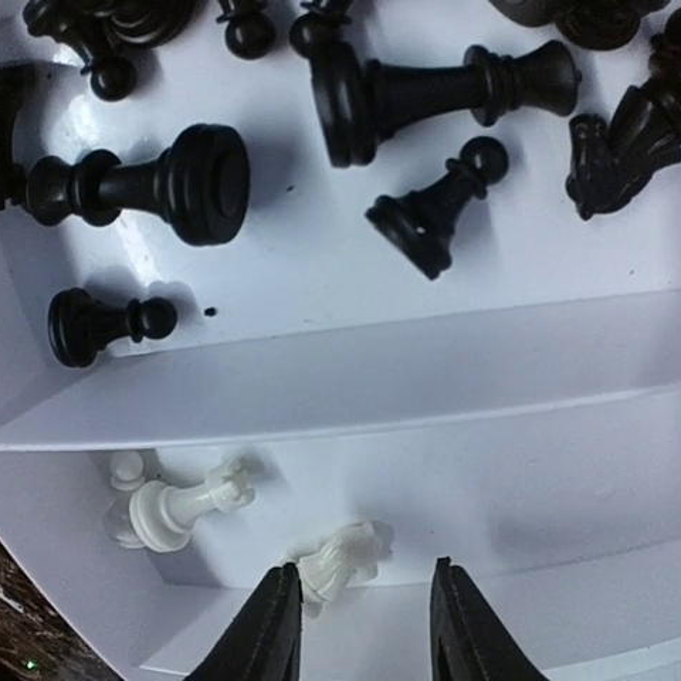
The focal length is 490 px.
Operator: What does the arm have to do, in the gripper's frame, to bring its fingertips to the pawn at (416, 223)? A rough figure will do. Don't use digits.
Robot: Right zero inches, up three inches and forward zero inches.
